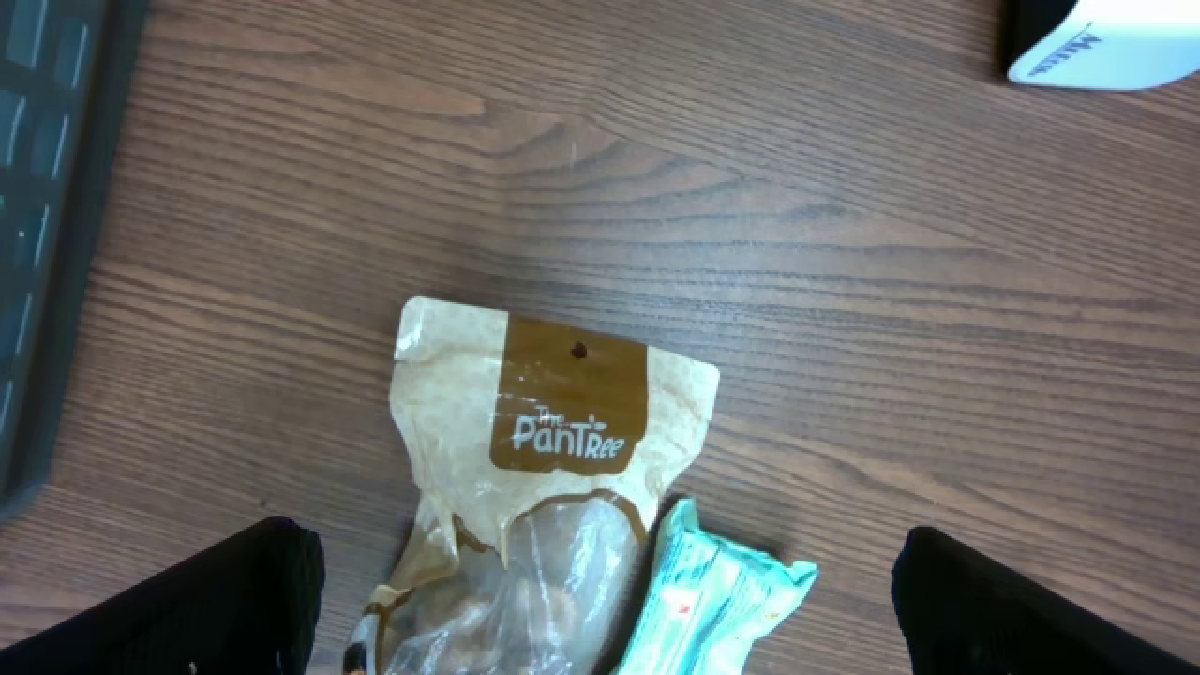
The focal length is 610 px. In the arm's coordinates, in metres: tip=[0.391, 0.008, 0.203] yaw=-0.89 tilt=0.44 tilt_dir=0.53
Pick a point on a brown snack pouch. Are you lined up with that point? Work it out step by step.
Brown snack pouch: at (552, 415)
Spot straight below the gripper: (571, 412)
Gap right in the picture ≈ -0.008 m
Gap up in the picture ≈ -0.001 m
Picture right, in the arm's axes = (cos(yaw), sin(yaw)) = (cos(-0.89), sin(-0.89)) = (0.629, -0.777)
Picture up, in the arm's axes = (-sin(yaw), cos(yaw)) = (0.777, 0.629)
Move = gap right × picture right + gap up × picture up = -0.008 × (0.629, -0.777) + (-0.001) × (0.777, 0.629) = (-0.006, 0.006) m
New position = tip + move = (0.391, 0.008) + (-0.006, 0.006) = (0.385, 0.014) m
Length of the move = √((-0.006)² + 0.006²) = 0.008 m
Lined up (within 0.02 m)? 0.008 < 0.02, so yes
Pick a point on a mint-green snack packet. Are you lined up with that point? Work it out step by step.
Mint-green snack packet: at (726, 591)
Spot straight below the gripper: (571, 412)
Gap right in the picture ≈ 0.071 m
Gap up in the picture ≈ -0.082 m
Picture right, in the arm's axes = (cos(yaw), sin(yaw)) = (cos(-0.89), sin(-0.89)) = (0.629, -0.777)
Picture up, in the arm's axes = (-sin(yaw), cos(yaw)) = (0.777, 0.629)
Move = gap right × picture right + gap up × picture up = 0.071 × (0.629, -0.777) + (-0.082) × (0.777, 0.629) = (-0.019, -0.107) m
New position = tip + move = (0.391, 0.008) + (-0.019, -0.107) = (0.372, -0.099) m
Length of the move = √((-0.019)² + (-0.107)²) = 0.109 m
Lined up (within 0.02 m)? 0.109 ≥ 0.02, so no
